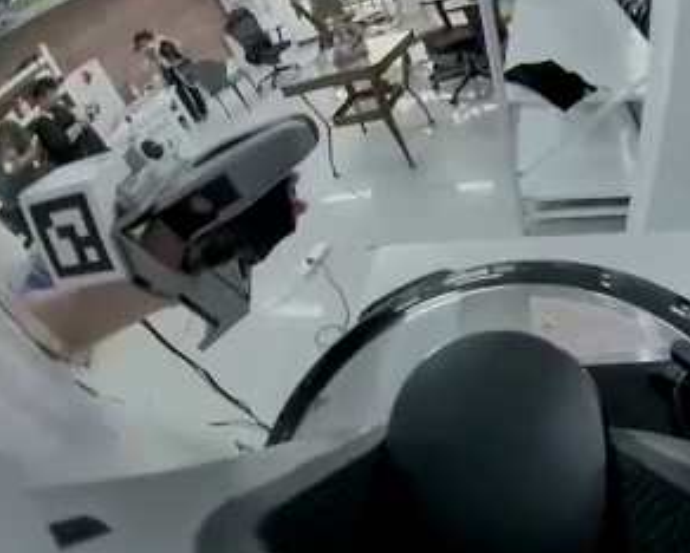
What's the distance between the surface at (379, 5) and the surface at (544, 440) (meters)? 5.53
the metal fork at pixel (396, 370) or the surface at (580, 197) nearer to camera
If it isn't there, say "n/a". n/a
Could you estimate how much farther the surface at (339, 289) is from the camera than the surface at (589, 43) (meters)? 0.63
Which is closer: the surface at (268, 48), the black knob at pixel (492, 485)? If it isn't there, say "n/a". black knob at pixel (492, 485)
